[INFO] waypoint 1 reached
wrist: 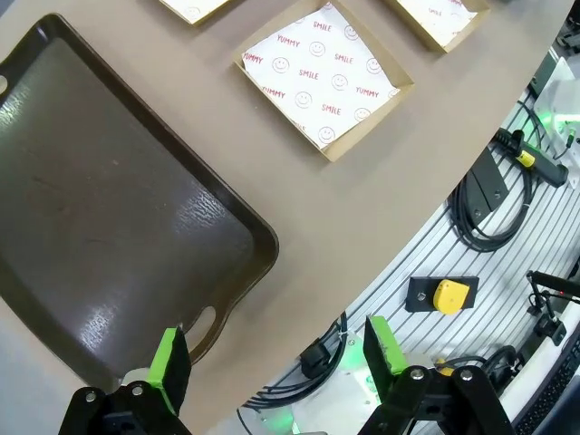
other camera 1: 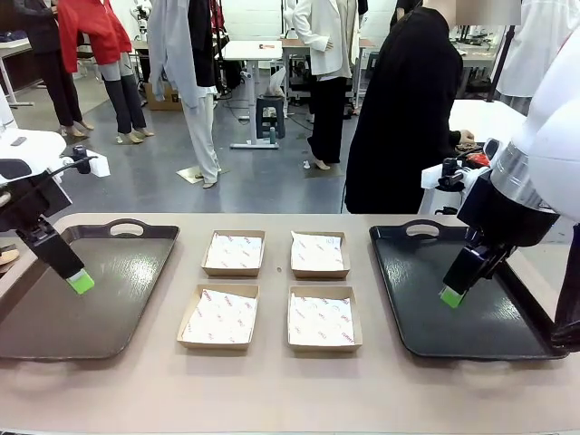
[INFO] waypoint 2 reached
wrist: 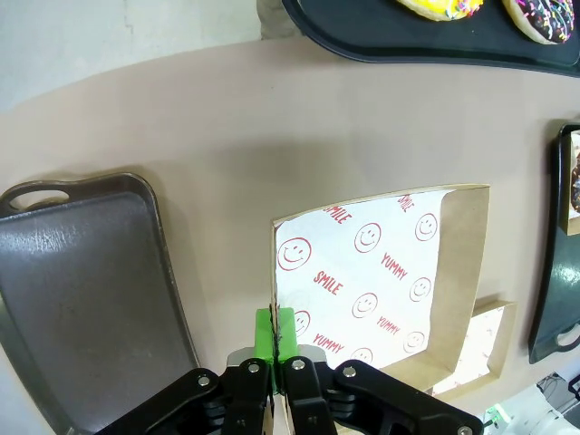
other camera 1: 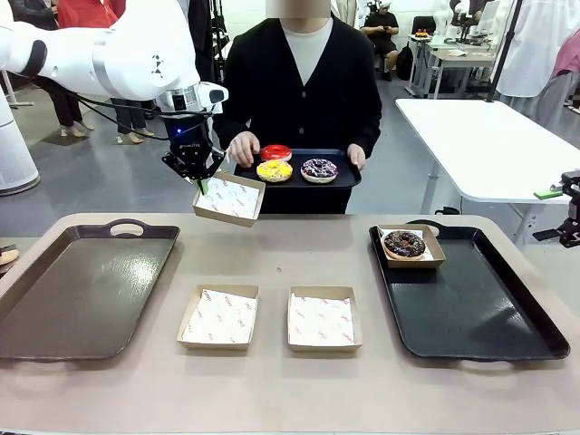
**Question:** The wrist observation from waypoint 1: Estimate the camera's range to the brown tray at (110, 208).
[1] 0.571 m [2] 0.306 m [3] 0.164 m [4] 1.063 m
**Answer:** [2]

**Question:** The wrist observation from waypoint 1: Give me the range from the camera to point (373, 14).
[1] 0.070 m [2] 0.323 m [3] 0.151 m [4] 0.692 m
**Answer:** [2]

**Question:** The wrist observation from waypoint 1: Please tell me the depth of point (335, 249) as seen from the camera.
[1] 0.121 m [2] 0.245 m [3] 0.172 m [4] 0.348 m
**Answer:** [4]

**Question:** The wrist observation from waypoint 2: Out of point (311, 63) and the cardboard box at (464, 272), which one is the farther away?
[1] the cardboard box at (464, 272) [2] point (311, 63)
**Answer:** [2]

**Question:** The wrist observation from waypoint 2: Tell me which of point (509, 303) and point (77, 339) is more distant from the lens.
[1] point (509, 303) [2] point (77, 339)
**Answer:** [1]

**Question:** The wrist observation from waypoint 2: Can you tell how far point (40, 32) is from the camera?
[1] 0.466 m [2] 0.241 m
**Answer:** [2]

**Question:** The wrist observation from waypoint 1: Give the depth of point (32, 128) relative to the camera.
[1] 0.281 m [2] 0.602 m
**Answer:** [1]

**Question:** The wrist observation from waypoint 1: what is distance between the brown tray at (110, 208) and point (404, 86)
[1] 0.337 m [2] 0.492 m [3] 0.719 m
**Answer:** [1]

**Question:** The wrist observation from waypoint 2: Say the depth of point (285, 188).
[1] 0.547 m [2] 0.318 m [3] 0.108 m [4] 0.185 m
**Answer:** [2]

